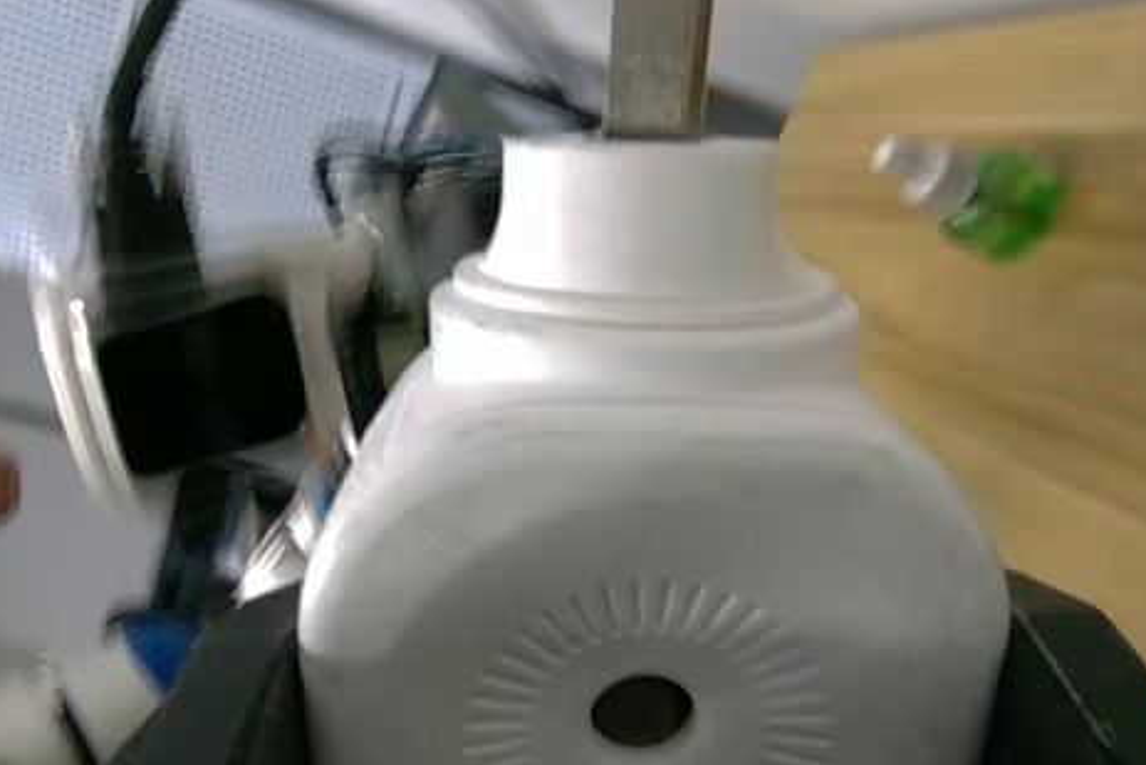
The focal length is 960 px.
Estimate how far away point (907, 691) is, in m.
0.075
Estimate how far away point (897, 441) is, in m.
0.071
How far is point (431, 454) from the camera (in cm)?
7.1
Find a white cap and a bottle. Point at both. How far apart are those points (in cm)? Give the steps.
White cap: pixel (941, 174), depth ~ 42.2 cm
Bottle: pixel (996, 199), depth ~ 42.2 cm
Offset across the image ~ 2.7 cm
Depth offset = 42.2 - 42.2 = 0.0 cm
Total distance = sqrt(offset across the image**2 + depth offset**2) = sqrt(2.7**2 + 0.0**2) = 2.7 cm
